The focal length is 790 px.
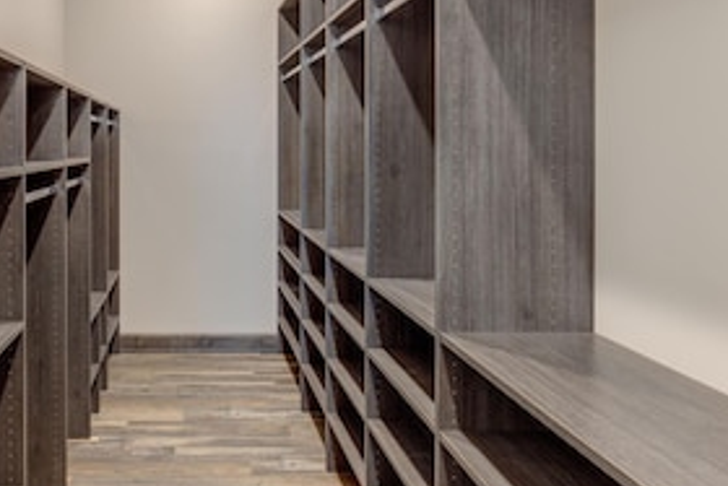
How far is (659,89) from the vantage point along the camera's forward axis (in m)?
1.62

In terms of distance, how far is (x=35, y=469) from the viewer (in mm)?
2520

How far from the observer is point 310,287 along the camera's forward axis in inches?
147

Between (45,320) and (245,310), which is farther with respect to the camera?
(245,310)

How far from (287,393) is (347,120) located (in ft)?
5.21

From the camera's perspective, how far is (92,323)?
10.8ft

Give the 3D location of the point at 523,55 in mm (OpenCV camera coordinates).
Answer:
(334, -414, 1800)

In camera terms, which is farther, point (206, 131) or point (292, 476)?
point (206, 131)

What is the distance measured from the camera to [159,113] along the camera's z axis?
4.62 m

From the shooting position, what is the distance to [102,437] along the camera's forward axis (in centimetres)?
324

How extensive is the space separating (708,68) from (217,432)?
2.54 meters

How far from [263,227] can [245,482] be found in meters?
2.11

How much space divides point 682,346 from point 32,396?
6.22ft

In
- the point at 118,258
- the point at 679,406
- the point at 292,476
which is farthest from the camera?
the point at 118,258

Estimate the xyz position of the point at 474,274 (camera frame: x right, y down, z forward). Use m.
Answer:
(0.22, 0.06, 1.81)

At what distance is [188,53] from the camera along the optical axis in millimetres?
4608

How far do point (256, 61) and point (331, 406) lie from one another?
2.35 metres

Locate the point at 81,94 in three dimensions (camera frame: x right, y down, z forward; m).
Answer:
(-1.13, -0.59, 2.98)

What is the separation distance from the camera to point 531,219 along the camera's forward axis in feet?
6.03

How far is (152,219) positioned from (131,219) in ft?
0.42

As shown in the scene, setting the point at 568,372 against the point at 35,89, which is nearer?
the point at 568,372

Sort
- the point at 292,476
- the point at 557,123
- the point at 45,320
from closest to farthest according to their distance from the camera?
1. the point at 557,123
2. the point at 45,320
3. the point at 292,476

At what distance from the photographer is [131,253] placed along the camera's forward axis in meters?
4.65
